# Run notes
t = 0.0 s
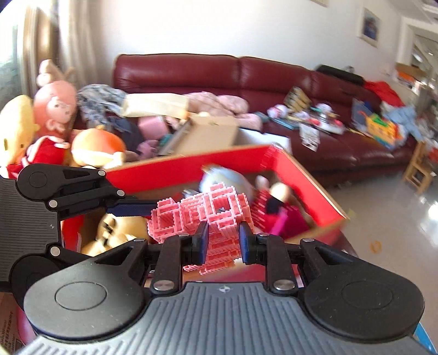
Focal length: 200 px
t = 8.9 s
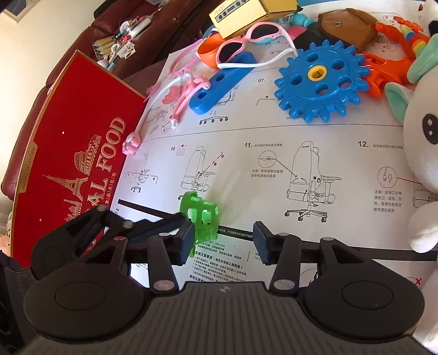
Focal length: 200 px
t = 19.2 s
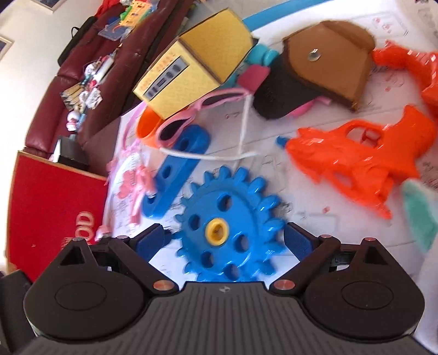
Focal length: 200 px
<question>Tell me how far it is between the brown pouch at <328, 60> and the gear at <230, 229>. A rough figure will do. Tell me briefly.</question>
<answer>7 in</answer>
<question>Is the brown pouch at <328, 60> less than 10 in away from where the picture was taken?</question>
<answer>Yes.</answer>
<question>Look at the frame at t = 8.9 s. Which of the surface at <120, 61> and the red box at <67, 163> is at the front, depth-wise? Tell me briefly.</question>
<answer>Pretty sure it's the red box at <67, 163>.</answer>
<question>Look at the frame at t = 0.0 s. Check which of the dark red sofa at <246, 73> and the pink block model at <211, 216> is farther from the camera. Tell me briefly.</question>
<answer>The dark red sofa is further.</answer>
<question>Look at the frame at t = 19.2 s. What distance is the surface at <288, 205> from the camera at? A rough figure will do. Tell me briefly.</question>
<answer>Approximately 6 in.</answer>
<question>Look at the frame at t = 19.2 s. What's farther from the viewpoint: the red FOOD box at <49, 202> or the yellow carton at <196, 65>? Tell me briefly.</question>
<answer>The red FOOD box, by depth.</answer>
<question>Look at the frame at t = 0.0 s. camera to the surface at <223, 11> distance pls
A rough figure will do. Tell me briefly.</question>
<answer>It's 48 in away.</answer>
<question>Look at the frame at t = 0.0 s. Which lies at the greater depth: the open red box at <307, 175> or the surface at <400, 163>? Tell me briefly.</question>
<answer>My answer is the surface at <400, 163>.</answer>
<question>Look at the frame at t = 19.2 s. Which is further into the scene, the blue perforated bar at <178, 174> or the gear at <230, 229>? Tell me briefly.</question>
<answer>The blue perforated bar lies farther out.</answer>
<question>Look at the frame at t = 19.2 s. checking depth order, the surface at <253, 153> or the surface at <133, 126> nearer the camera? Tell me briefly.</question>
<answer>I'd say the surface at <253, 153>.</answer>
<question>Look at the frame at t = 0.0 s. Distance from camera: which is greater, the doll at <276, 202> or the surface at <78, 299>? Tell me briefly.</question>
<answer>The doll at <276, 202>.</answer>
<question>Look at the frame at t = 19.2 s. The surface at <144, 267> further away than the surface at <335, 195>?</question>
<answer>No.</answer>
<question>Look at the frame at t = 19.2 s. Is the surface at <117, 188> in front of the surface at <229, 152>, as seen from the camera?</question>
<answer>No.</answer>
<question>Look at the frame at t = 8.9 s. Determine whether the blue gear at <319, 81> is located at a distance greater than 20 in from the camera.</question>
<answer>No.</answer>
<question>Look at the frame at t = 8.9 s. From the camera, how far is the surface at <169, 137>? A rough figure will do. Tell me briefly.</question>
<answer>13 in from the camera.</answer>
